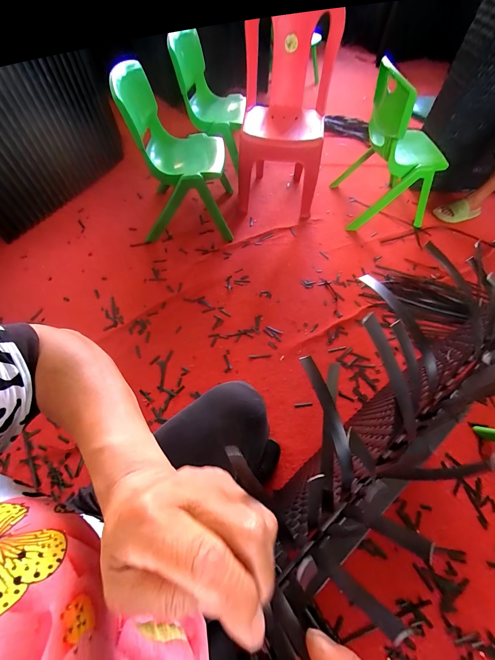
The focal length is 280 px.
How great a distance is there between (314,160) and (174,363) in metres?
0.982

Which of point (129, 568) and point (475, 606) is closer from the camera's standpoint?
point (129, 568)

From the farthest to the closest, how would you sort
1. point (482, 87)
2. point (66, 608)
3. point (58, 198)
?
point (58, 198) → point (482, 87) → point (66, 608)

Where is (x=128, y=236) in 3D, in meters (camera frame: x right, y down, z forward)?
(-0.517, -0.406, 1.203)

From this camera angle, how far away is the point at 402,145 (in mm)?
1097

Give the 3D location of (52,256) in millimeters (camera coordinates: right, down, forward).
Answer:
(-859, -325, 1217)

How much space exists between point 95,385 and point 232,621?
199 millimetres

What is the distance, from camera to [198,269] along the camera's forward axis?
110.2cm

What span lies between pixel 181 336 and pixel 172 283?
0.241m

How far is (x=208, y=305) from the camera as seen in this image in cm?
102.9

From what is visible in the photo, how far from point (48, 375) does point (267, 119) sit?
123.6 cm

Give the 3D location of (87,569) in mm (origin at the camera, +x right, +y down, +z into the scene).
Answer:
(-108, 163, 187)

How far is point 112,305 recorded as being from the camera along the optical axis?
3.444ft

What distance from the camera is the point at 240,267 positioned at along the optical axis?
43.61 inches

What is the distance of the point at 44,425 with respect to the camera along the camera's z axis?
0.790 meters

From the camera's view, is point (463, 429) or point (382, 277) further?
point (382, 277)

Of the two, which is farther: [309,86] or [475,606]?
[309,86]

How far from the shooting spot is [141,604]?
12.5 centimetres

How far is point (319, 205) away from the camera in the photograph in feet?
4.326

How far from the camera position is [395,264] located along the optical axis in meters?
1.167

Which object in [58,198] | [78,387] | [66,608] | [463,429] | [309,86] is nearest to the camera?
[66,608]

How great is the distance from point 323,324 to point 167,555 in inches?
37.10

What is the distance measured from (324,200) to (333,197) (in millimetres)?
73
